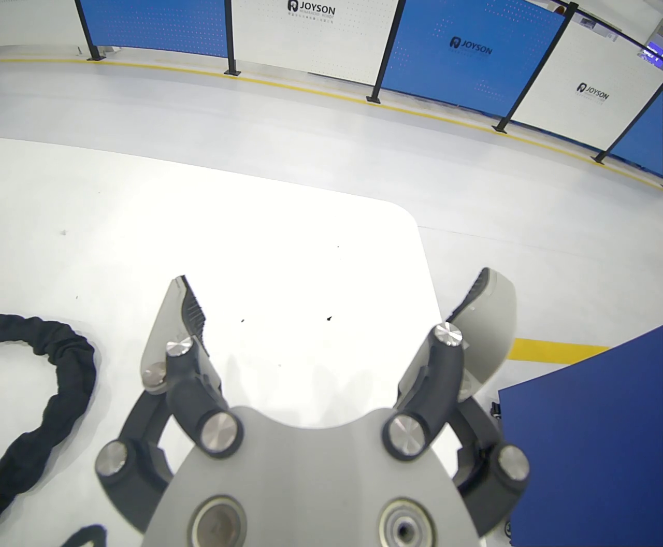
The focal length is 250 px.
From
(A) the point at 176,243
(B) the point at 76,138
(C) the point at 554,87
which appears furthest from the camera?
(C) the point at 554,87

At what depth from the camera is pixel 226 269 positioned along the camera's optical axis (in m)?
0.300

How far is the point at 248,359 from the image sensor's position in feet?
0.787

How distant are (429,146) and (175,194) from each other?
2.189 m

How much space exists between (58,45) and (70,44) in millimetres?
172

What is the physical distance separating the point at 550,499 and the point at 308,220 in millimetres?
876

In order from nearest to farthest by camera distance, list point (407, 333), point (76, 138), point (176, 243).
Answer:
point (407, 333) → point (176, 243) → point (76, 138)

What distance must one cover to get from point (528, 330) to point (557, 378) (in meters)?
0.535

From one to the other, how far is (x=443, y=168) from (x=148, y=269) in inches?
80.70

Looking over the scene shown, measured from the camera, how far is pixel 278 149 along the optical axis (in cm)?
161.7

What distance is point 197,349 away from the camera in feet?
0.280

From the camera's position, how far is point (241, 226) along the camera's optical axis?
0.347 metres

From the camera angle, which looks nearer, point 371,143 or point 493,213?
point 493,213

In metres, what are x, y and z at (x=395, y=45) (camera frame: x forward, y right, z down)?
(2.097, 0.708, -1.939)

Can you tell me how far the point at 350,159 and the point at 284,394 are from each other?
1695 millimetres

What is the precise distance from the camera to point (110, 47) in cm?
226.0

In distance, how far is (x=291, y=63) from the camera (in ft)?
7.474

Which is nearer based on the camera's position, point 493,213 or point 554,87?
point 493,213

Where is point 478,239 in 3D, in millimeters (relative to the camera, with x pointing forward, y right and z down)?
(1393, 934, -133)

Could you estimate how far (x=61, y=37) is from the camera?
211.8 centimetres

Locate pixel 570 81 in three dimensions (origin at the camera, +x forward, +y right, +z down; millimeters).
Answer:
(2140, 2532, -1804)

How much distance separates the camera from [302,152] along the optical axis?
164.2 centimetres

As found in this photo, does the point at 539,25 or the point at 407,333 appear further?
the point at 539,25
